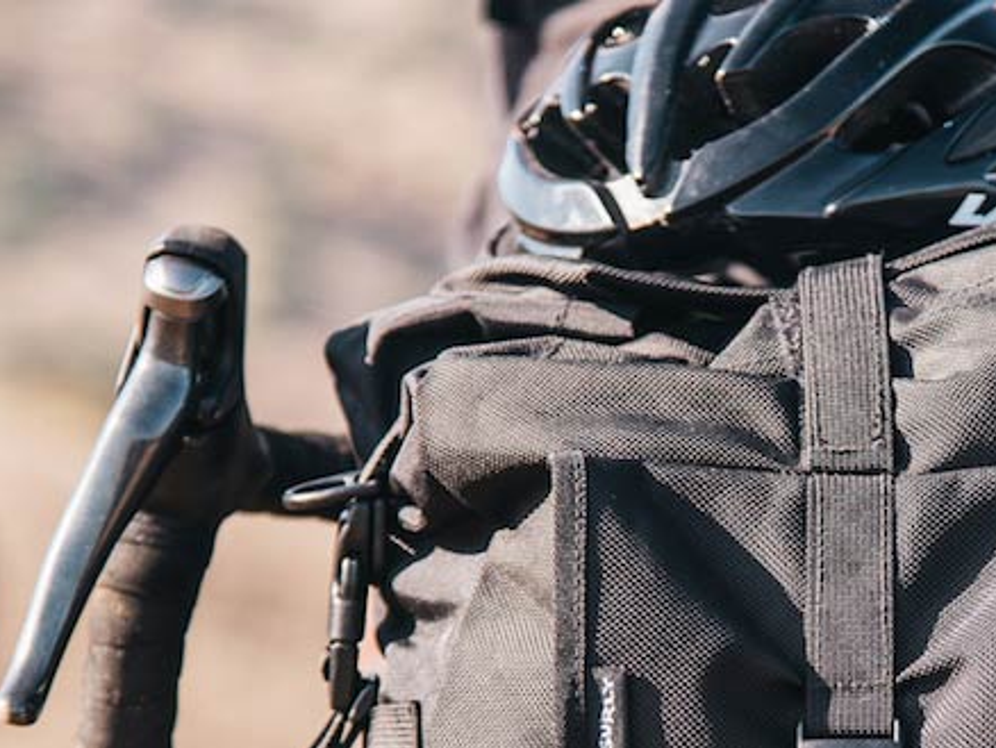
Sanity check: how long is the brake lever at x=139, y=437 really (cm)? Answer in a sentence.
Answer:
Judging from the image, the brake lever at x=139, y=437 is about 16.2cm long.
Sanity check: how long is the black plastic clip at x=349, y=576 really (cm)? Answer in a sentence.
Answer:
Judging from the image, the black plastic clip at x=349, y=576 is about 7.0cm long.
Compute the depth of the brake lever at x=139, y=437 in camera coordinates. Give it in cm. Answer in a sentence.
Answer:
Seen from the camera, the brake lever at x=139, y=437 lies at a depth of 106.0cm.
